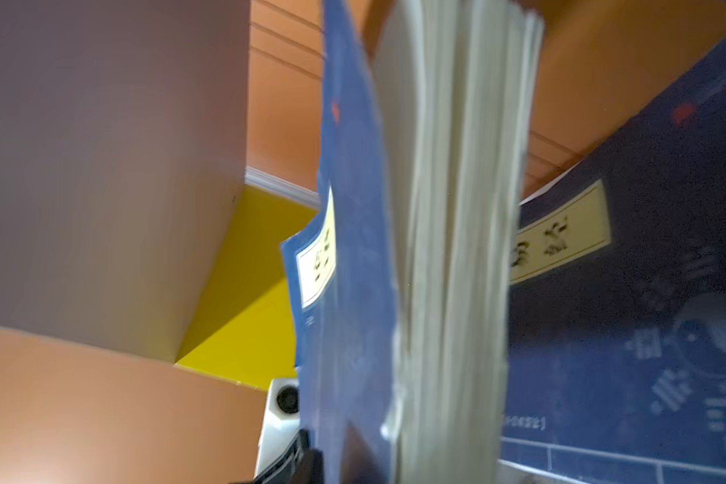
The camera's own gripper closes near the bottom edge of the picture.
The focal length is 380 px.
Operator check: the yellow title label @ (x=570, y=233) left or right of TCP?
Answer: right
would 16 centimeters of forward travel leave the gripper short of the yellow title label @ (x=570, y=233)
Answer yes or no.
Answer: no
